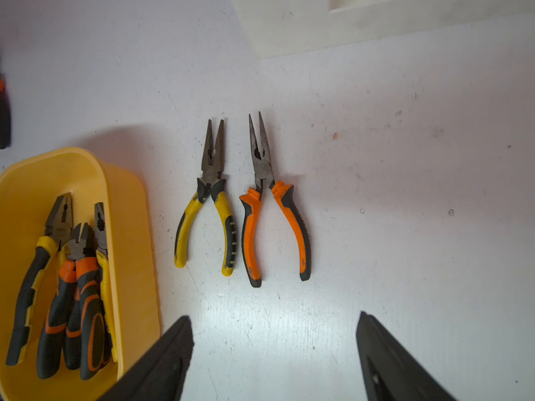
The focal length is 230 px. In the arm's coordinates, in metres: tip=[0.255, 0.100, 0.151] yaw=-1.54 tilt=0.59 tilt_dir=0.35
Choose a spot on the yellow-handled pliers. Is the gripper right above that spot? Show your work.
Yellow-handled pliers: at (209, 184)
Going straight down, the gripper lands at: (308, 268)
Error right in the image ≈ -0.111 m
Error up in the image ≈ 0.080 m
Image right, in the arm's axes = (cos(yaw), sin(yaw)) = (cos(-1.54), sin(-1.54)) = (0.031, -1.000)
Image up, in the arm's axes = (-sin(yaw), cos(yaw)) = (1.000, 0.031)
Move = error right · image right + error up · image up = -0.111 · (0.031, -1.000) + 0.080 · (1.000, 0.031) = (0.077, 0.113) m
Target = tip + move = (0.255, 0.100) + (0.077, 0.113) = (0.332, 0.213) m
Length of the move = √(0.077² + 0.113²) = 0.137 m
Lined up (within 0.02 m)? 0.137 ≥ 0.02, so no
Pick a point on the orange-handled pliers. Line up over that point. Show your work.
Orange-handled pliers: at (260, 155)
Going straight down, the gripper lands at: (308, 268)
Error right in the image ≈ -0.053 m
Error up in the image ≈ 0.112 m
Image right, in the arm's axes = (cos(yaw), sin(yaw)) = (cos(-1.54), sin(-1.54)) = (0.031, -1.000)
Image up, in the arm's axes = (-sin(yaw), cos(yaw)) = (1.000, 0.031)
Move = error right · image right + error up · image up = -0.053 · (0.031, -1.000) + 0.112 · (1.000, 0.031) = (0.110, 0.056) m
Target = tip + move = (0.255, 0.100) + (0.110, 0.056) = (0.365, 0.156) m
Length of the move = √(0.110² + 0.056²) = 0.123 m
Lined up already (within 0.02 m)? 0.123 ≥ 0.02, so no
